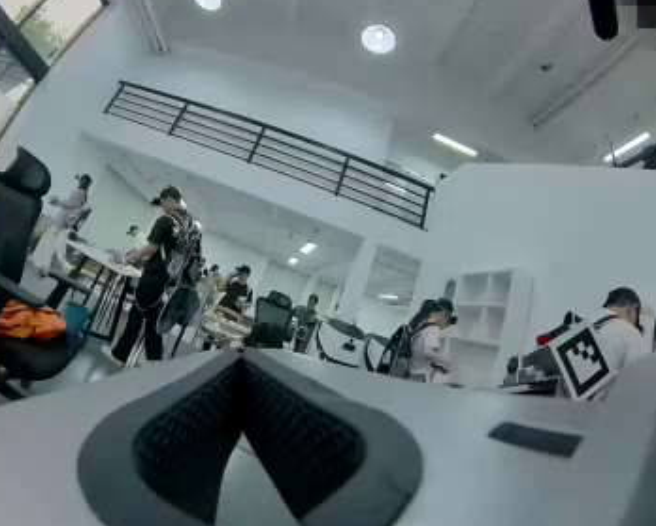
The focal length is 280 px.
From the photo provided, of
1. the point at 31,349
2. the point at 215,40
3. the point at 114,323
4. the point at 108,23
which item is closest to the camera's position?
the point at 31,349

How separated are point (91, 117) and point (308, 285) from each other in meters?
7.42

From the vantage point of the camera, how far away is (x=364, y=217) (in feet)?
14.58

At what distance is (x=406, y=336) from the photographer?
93.75 inches

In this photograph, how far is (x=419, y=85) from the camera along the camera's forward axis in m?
4.99

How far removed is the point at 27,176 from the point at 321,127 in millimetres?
4516

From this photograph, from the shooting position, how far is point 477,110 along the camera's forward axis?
5246 millimetres

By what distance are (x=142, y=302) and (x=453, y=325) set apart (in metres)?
2.63

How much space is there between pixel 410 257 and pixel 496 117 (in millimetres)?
3689

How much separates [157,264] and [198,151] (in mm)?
2699

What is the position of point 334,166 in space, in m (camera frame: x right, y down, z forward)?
(0.150, -1.576, 4.604)

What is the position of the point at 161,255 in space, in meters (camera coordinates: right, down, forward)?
(-1.314, -0.018, 2.026)

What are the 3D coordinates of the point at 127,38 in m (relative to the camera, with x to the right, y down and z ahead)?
(-3.623, -4.198, 3.381)

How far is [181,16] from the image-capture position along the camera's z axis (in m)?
4.05

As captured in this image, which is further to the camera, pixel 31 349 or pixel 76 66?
pixel 76 66

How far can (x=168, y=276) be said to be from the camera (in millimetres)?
2030

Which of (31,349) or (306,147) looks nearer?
(31,349)

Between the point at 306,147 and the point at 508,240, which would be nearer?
the point at 508,240

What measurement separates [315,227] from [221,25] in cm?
464.0

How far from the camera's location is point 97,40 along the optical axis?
110.25 inches

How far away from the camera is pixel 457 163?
257.30 inches

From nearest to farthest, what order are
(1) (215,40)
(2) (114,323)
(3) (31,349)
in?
(3) (31,349)
(2) (114,323)
(1) (215,40)

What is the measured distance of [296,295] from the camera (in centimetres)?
901.6
